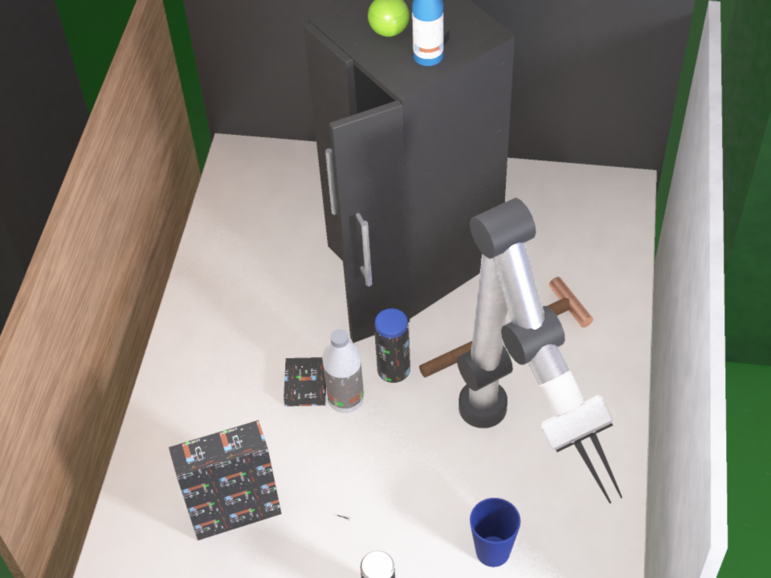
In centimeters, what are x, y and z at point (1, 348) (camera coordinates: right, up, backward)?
(-57.2, -8.8, -191.4)

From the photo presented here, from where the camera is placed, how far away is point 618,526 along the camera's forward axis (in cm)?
213.3

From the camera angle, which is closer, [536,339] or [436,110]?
[536,339]

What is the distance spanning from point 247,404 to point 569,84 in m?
0.862

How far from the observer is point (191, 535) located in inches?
84.62

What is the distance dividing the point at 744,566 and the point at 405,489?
106.5 cm

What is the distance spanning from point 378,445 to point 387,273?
0.302 metres

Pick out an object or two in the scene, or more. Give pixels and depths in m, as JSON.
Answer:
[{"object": "box", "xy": [304, 382], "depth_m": 2.297}]

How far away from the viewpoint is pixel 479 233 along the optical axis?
6.051 ft

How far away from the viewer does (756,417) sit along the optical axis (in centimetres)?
310.9

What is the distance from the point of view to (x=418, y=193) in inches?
84.92

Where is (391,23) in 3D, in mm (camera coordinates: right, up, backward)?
(9, 415, -2013)

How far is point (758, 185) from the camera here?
2702mm

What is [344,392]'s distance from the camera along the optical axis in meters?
2.234

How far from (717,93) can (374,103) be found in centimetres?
59.9

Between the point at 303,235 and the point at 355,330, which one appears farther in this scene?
the point at 303,235

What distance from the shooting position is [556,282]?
2416 millimetres

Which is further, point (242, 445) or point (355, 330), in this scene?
point (355, 330)
